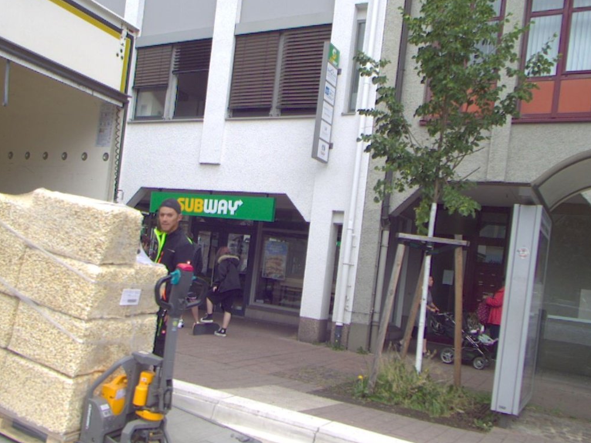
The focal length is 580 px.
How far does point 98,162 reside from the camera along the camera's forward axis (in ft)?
18.5

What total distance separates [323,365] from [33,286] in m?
5.70

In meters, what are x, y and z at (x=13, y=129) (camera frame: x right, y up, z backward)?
(-3.14, 0.99, -6.31)

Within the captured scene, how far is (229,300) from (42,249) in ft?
22.4

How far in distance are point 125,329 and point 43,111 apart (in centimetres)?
341

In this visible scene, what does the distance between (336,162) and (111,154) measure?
5.88m

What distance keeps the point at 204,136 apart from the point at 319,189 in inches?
118

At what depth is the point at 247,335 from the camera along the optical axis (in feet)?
35.8

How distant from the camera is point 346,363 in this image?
355 inches

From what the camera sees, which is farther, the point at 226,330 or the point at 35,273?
the point at 226,330

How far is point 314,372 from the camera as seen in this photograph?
7840 mm

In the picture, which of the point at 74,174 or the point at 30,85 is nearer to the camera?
the point at 74,174

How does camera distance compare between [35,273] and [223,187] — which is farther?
[223,187]

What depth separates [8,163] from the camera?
248 inches

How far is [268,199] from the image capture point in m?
11.5

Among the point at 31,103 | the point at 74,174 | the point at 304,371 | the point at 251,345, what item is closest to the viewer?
the point at 74,174

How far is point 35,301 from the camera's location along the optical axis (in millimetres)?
3474

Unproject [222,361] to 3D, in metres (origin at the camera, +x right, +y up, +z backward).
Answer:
(-0.98, -1.82, -7.64)

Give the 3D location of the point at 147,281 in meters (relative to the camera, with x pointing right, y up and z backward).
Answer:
(-1.01, -0.39, -3.84)

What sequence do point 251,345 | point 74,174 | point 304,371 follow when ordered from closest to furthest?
1. point 74,174
2. point 304,371
3. point 251,345

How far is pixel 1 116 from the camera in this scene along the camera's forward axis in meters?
6.43

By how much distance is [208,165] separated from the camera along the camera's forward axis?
12.2 m

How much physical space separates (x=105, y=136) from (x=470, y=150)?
4.01 metres
